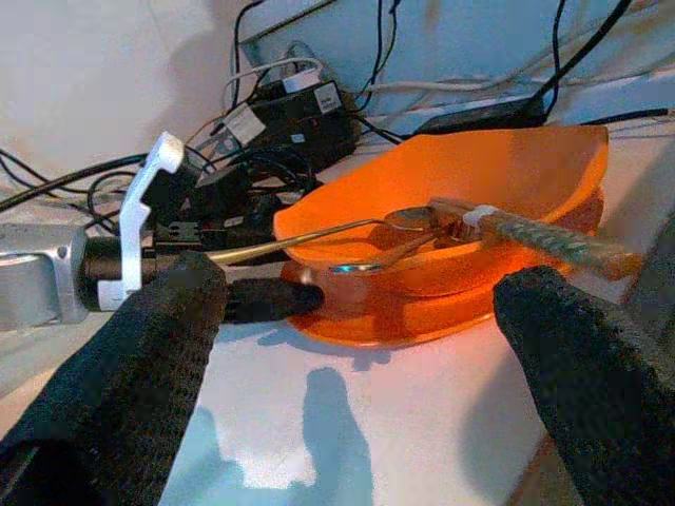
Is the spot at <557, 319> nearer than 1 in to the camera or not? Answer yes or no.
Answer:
no
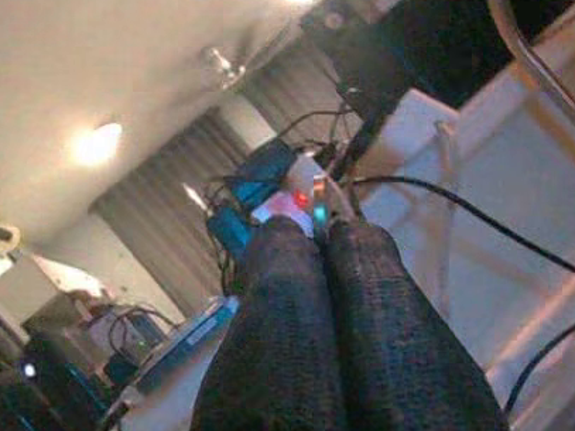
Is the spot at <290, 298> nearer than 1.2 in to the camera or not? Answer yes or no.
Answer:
no
